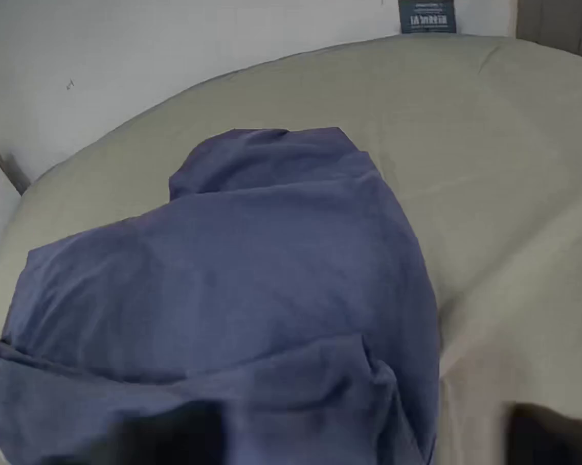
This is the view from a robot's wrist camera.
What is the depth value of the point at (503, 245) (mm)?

157mm.

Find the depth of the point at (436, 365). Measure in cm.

13.3cm.

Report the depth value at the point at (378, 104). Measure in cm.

34.8cm.

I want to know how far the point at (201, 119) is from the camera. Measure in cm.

53.8cm.

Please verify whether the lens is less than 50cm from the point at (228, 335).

Yes.

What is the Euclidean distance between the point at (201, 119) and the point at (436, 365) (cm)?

56.1cm.

